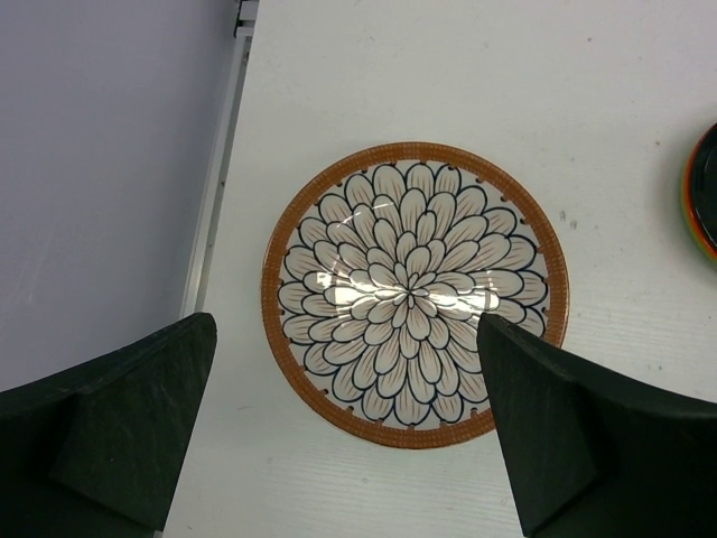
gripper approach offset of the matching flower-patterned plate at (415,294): 105 mm
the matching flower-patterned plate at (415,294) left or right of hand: Right
